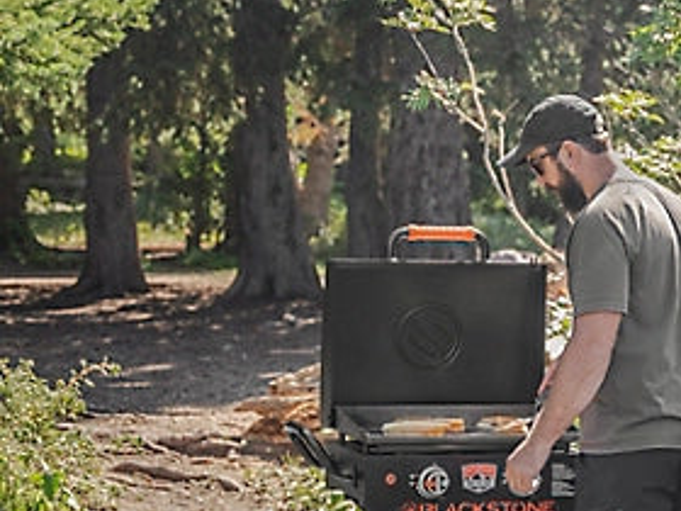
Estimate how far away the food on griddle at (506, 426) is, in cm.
644.3
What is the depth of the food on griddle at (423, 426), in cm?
577.0
